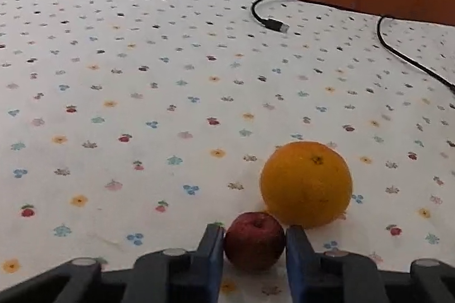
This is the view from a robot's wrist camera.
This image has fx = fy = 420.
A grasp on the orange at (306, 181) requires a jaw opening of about 4cm.
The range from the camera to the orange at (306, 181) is 18cm.
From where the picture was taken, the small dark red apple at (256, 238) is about 15cm away.
